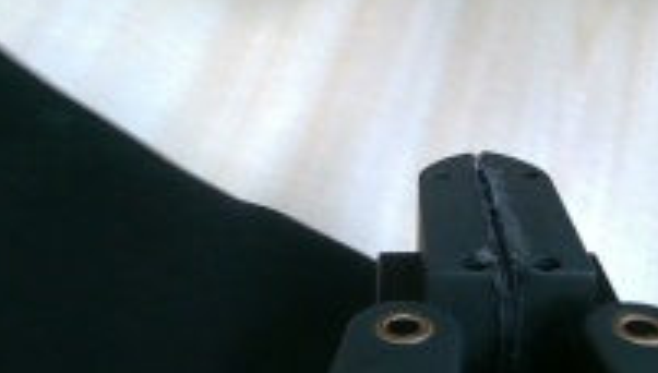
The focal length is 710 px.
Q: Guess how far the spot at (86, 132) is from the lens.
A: about 164 millimeters
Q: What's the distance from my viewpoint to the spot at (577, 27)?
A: about 211 millimeters
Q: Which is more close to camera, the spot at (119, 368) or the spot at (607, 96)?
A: the spot at (119, 368)
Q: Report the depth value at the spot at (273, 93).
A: about 179 millimeters
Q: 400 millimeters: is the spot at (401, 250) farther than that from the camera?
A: no
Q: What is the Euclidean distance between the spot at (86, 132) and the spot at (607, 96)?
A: about 140 millimeters
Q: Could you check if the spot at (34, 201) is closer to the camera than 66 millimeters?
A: no
